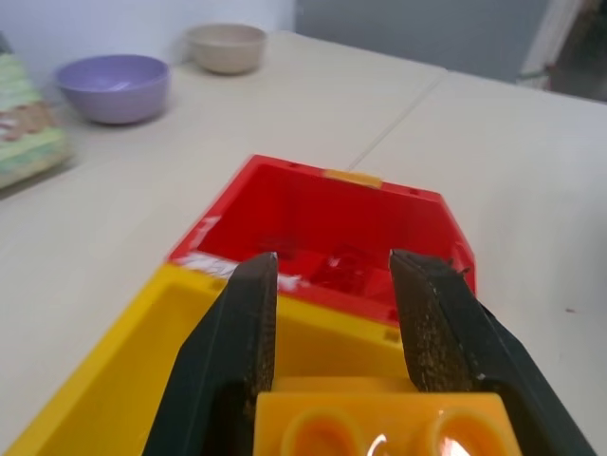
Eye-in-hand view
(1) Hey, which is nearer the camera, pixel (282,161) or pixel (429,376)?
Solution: Pixel (429,376) sits closer.
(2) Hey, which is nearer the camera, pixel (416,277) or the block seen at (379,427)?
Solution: The block seen at (379,427) sits closer.
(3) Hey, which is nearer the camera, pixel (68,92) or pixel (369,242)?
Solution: Pixel (369,242) sits closer.
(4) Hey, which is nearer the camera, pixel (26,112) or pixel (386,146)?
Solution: Pixel (26,112) sits closer.
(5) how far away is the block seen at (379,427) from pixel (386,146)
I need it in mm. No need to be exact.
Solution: Best guess: 422 millimeters.
